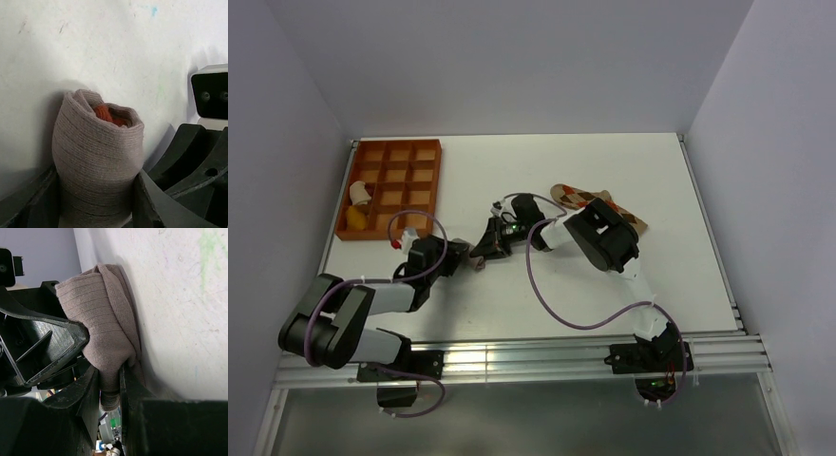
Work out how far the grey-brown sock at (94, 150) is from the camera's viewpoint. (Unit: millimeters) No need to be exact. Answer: 119 mm.
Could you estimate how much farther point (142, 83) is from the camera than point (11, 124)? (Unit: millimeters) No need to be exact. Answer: Around 77 mm deeper.
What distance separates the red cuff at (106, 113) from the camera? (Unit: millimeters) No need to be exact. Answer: 129 mm.
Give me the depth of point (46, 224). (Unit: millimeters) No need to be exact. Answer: 102 mm, roughly.
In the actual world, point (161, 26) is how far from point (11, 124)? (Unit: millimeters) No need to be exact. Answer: Approximately 129 mm.
